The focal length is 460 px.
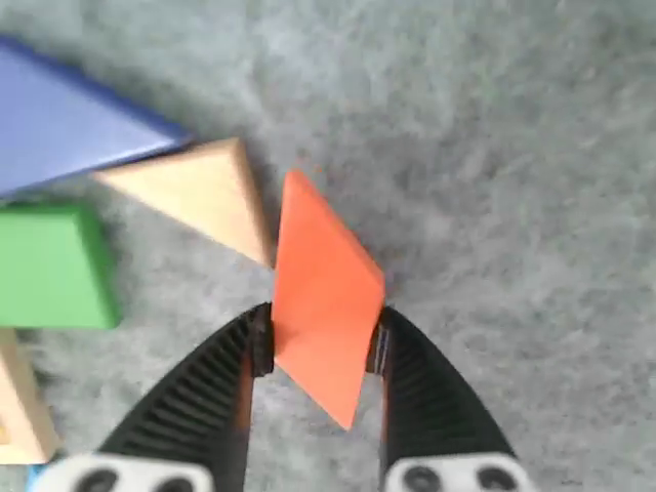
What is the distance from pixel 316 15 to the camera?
0.10m

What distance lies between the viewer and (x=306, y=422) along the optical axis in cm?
15.6

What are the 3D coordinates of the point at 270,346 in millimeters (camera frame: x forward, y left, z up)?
(113, 13, -26)

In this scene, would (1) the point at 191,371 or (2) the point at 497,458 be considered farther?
(1) the point at 191,371

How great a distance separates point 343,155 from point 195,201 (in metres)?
0.04

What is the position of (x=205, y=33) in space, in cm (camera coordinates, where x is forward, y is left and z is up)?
(10.4, 2.6, 4.6)

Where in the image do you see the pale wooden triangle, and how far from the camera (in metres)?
(200, 195), 0.113 metres

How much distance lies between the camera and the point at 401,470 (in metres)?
0.07

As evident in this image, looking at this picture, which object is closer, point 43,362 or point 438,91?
point 438,91

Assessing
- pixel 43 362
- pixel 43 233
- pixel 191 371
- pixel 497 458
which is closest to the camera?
pixel 497 458

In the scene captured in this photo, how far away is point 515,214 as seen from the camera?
0.12 m

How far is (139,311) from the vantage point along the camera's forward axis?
13.9 cm

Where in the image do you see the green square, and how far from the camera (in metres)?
[51, 267], 0.124 metres

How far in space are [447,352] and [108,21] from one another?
0.12 metres

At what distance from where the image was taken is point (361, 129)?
0.366ft

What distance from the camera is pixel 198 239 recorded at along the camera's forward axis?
0.417ft

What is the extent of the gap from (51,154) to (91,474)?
0.07 meters

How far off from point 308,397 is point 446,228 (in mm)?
72

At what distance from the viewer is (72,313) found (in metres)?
0.13
